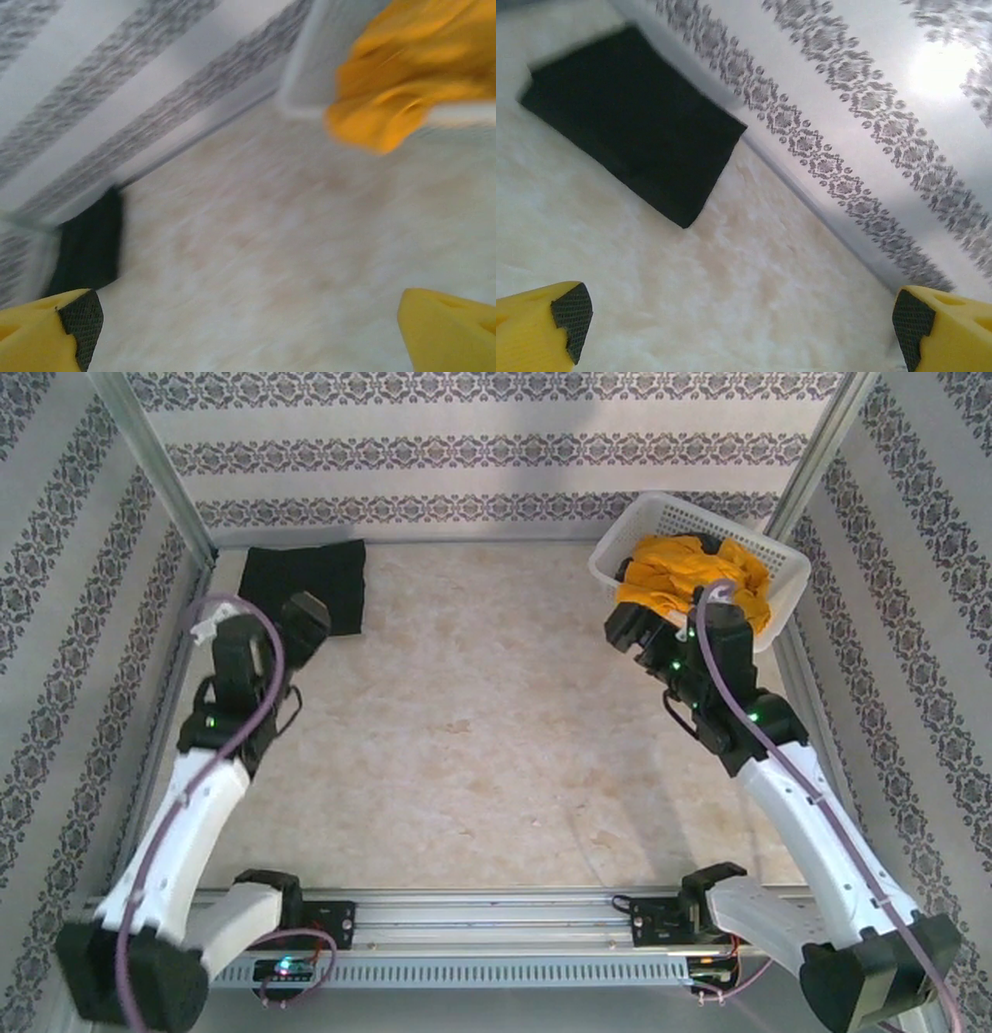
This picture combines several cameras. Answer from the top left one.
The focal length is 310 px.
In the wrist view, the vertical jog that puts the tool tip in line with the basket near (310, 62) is 49 mm up.
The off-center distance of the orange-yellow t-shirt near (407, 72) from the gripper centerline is 152 mm right.
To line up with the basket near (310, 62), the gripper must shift right.
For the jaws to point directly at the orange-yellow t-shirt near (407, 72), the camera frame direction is up.
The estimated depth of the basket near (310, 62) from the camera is 406 mm.
